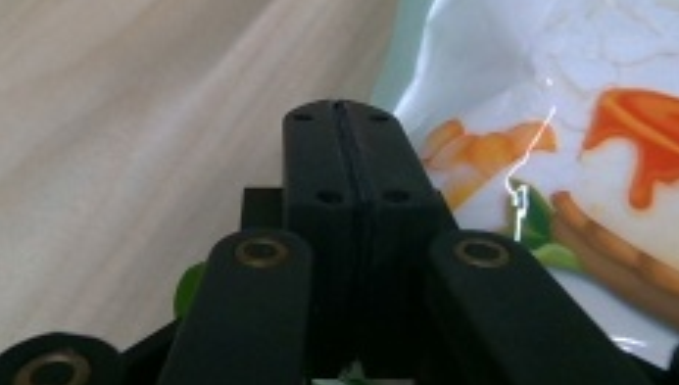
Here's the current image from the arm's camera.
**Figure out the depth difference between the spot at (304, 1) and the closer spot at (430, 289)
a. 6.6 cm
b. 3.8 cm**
a.

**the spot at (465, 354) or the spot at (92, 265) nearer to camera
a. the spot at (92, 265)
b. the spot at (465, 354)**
b.

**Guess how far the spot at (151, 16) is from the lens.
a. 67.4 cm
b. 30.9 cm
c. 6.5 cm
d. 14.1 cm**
d.

